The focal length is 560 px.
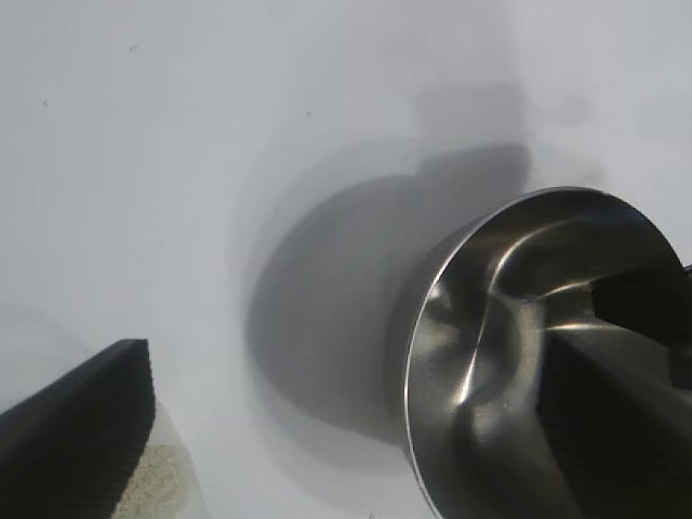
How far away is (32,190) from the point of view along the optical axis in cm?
29.3

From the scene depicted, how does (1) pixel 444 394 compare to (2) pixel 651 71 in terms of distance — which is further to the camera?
(2) pixel 651 71

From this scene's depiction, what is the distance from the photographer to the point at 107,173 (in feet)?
1.01

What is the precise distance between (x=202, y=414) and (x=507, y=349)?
0.20 m

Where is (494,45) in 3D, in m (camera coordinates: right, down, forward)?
(0.103, -0.145, 0.409)

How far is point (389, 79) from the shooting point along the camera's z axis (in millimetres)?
376

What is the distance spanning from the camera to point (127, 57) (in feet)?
1.02

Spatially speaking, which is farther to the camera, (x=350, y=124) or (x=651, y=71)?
(x=651, y=71)

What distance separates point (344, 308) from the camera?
1.180 ft

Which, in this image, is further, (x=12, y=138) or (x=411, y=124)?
(x=411, y=124)

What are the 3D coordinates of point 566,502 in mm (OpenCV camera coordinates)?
(119, 144, 316)

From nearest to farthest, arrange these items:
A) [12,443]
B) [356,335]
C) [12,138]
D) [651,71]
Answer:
[12,443] < [12,138] < [356,335] < [651,71]

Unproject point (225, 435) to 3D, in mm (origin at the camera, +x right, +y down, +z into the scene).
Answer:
(-76, 113, 333)

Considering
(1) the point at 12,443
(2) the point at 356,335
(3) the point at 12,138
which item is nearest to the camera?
(1) the point at 12,443

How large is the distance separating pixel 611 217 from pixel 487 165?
11.1 cm

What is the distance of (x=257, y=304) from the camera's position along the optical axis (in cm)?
34.0

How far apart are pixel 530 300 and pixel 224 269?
200 millimetres

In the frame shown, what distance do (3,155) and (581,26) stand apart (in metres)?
0.41

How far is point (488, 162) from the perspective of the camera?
1.327 ft

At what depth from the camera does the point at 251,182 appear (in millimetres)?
339

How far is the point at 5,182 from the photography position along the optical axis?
0.943ft

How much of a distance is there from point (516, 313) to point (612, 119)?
19.2cm

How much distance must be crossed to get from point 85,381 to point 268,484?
0.28m
